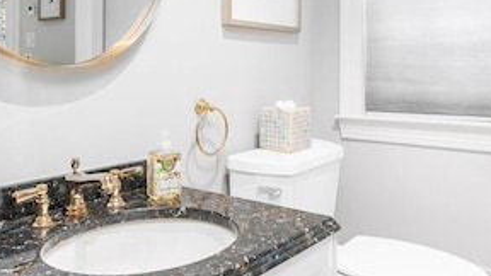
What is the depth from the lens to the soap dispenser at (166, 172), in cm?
140.7
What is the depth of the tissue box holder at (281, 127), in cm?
196.4
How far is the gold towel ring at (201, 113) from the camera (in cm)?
179.2
